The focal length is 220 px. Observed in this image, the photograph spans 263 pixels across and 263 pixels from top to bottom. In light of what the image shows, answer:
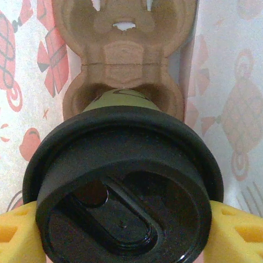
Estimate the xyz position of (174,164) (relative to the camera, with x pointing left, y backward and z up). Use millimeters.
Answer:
(-14, -71, -11)

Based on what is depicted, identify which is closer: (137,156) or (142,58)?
(137,156)

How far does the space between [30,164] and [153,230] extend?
0.184ft

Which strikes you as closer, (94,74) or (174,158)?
(174,158)

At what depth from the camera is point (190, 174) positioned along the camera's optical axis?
7.3 cm

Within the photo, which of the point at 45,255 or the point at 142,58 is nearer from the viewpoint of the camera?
the point at 45,255

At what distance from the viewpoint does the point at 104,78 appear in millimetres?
179

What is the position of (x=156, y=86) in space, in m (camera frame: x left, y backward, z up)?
(-0.021, -0.183, 0.038)

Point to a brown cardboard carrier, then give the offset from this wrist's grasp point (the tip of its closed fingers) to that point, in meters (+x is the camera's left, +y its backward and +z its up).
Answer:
(124, 55), offset (0.003, -0.078, 0.096)

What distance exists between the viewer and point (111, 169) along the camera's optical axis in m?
0.07

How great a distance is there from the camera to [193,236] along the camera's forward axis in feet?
0.28

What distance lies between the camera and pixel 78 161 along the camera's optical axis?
2.80 inches

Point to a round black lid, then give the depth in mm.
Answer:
(124, 186), 76 mm

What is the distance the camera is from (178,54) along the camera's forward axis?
0.20 meters

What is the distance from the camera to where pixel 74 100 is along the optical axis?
18.6 cm

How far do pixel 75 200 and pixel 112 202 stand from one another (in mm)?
14

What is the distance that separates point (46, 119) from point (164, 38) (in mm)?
114

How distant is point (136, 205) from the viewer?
7.9 cm

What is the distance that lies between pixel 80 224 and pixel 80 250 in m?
0.01

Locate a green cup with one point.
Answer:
(120, 98)
